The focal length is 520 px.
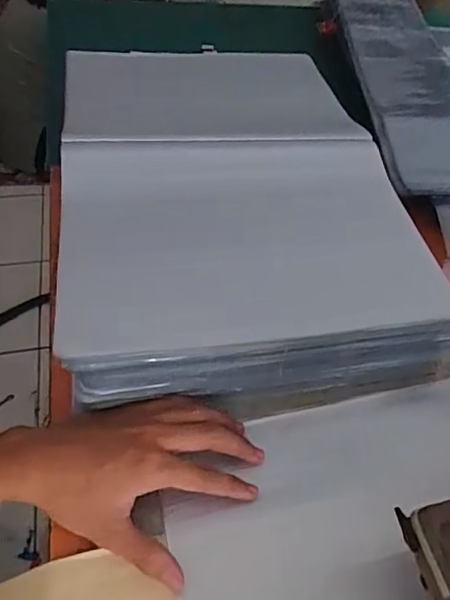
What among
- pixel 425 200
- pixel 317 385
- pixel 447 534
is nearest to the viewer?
pixel 447 534

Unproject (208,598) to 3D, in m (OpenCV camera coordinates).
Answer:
(-0.010, 0.192, 0.369)

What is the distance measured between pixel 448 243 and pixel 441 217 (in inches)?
1.22

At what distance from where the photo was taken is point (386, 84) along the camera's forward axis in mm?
683

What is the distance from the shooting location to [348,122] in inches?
22.51

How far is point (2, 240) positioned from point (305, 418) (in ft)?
4.882

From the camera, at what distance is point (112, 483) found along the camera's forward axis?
1.211 ft

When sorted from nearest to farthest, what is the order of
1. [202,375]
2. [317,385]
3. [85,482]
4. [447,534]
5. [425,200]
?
[447,534], [85,482], [202,375], [317,385], [425,200]

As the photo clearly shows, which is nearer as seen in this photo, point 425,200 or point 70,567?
point 70,567

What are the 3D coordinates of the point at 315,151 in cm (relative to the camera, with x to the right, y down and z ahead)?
(9.4, -15.5, 52.3)

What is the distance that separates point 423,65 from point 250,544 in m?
0.670

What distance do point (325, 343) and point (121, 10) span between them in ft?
3.263

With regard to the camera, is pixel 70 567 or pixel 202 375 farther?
pixel 202 375

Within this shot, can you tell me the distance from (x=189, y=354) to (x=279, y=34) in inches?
32.89

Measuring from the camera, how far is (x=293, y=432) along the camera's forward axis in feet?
1.443

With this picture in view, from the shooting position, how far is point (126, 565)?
369 mm

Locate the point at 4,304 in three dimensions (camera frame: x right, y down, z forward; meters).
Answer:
(-0.581, 0.007, 1.403)

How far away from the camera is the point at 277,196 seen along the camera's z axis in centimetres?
49.7

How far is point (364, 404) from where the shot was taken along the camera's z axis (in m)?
0.461

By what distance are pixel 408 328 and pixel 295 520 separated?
170mm

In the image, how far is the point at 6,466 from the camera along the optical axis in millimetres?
371

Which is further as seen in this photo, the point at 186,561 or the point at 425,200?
the point at 425,200

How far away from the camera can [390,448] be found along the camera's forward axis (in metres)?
0.441
